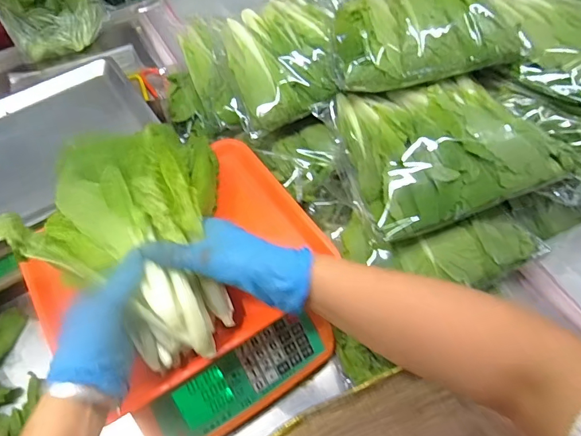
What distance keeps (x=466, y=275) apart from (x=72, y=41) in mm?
761

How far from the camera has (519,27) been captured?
52.2cm

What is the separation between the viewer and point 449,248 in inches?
18.35

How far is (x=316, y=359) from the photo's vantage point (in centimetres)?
49.8

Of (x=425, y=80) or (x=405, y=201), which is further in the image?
(x=425, y=80)

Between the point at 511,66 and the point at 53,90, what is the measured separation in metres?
0.633

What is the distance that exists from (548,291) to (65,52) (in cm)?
90.3

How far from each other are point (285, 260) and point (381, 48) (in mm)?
301

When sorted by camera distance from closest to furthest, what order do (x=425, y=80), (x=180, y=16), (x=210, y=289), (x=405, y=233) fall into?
(x=210, y=289), (x=405, y=233), (x=425, y=80), (x=180, y=16)

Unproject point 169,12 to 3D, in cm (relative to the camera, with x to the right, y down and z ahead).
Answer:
(-25.9, -43.9, 84.8)

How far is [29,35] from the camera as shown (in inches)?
26.79

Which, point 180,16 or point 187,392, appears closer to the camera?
point 187,392

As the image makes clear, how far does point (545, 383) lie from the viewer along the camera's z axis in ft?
0.960

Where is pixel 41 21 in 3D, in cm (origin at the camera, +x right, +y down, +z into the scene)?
(-42.5, -33.5, 65.2)

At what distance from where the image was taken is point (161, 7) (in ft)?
2.791

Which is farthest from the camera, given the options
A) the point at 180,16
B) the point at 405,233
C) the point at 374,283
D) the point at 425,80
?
the point at 180,16

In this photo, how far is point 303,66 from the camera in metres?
0.527

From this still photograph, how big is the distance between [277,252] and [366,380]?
8.68 inches

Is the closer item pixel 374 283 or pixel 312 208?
pixel 374 283

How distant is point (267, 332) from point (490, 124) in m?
0.326

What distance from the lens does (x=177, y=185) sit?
37.1 cm

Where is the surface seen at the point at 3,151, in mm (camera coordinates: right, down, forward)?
(-414, -95, 551)

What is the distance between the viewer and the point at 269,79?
52.6 cm
